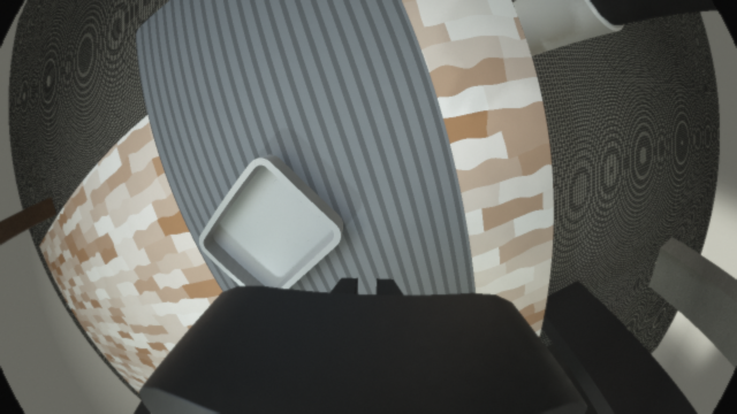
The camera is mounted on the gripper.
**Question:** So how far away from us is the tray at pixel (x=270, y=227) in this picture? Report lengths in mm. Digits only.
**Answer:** 199

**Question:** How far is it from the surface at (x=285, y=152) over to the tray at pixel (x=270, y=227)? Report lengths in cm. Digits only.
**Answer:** 6.4

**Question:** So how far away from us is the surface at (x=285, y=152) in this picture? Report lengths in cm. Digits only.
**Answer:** 18.3

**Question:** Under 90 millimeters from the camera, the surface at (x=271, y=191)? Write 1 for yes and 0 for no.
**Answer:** 0

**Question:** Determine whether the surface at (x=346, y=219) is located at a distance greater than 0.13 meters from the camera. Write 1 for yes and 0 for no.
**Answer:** 1

